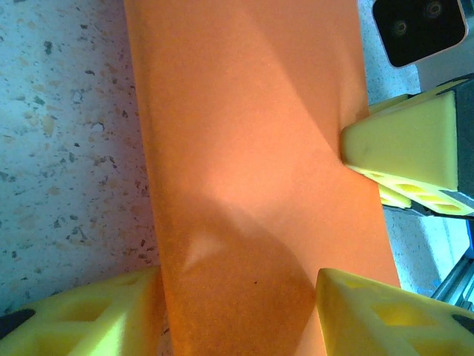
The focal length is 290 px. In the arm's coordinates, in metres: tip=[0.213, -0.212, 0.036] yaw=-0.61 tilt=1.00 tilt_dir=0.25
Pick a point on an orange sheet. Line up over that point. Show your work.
Orange sheet: pixel (250, 85)
Going straight down, the gripper lands at: (240, 283)
Offset right in the image: about -0.002 m
Offset up in the image: about 0.067 m
Image right, in the arm's axes = (cos(yaw), sin(yaw)) = (cos(-0.61), sin(-0.61)) = (0.820, -0.573)
Image up, in the arm's axes = (-sin(yaw), cos(yaw)) = (0.573, 0.820)
Move = offset right * image right + offset up * image up = -0.002 * (0.820, -0.573) + 0.067 * (0.573, 0.820) = (0.037, 0.056) m
Target = tip + move = (0.213, -0.212) + (0.037, 0.056) = (0.250, -0.156) m
Distance to move = sqrt(0.037^2 + 0.056^2) = 0.067 m
Lined up before moving (within 0.02 m)? 0.067 >= 0.02, so no
